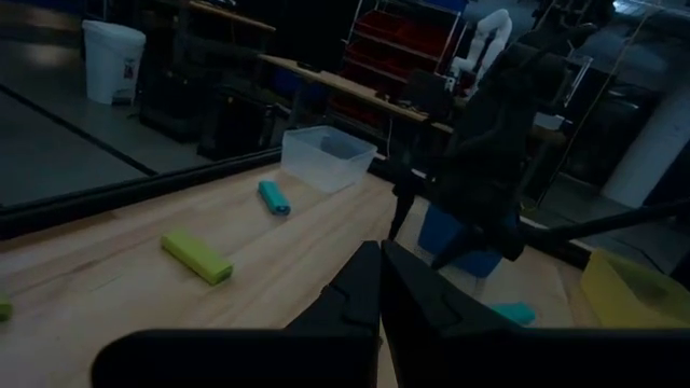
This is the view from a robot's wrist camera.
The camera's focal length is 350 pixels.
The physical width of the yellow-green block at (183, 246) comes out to 1.0 in.
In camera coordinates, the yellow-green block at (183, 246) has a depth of 13.2 in.
